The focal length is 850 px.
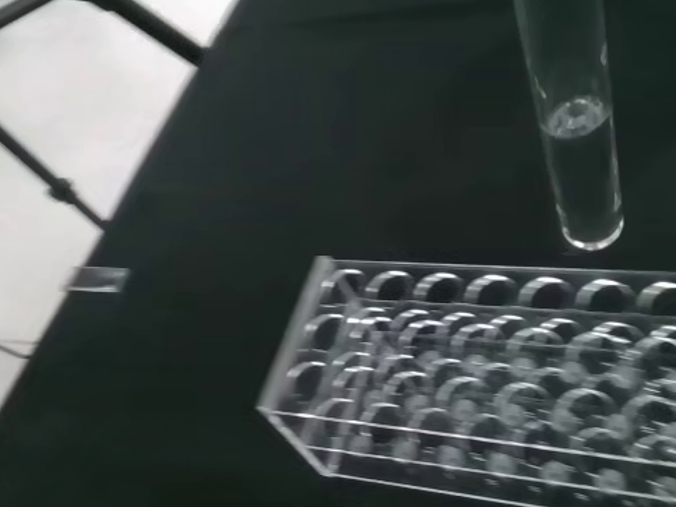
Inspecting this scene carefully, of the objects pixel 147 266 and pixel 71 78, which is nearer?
pixel 147 266

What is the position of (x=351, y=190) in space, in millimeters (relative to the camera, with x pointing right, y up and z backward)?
(8, 39, -533)

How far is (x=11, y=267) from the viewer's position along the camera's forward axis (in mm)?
1667

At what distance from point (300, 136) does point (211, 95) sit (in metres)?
0.11

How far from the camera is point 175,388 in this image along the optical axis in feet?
1.60

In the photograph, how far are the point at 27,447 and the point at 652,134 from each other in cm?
39.6

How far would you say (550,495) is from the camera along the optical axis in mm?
371

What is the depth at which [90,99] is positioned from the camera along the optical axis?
6.257 feet

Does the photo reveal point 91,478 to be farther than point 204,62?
No

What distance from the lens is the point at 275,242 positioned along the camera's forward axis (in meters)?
0.53

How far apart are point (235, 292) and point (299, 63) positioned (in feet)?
0.68

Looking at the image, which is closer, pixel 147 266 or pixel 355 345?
pixel 355 345

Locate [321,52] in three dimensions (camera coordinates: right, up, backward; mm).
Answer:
(-12, 150, -633)

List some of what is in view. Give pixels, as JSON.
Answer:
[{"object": "test tube", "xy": [571, 98]}]

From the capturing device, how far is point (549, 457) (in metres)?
0.38

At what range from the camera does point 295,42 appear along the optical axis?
2.142 feet

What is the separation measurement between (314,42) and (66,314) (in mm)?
266

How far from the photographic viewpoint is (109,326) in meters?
0.54
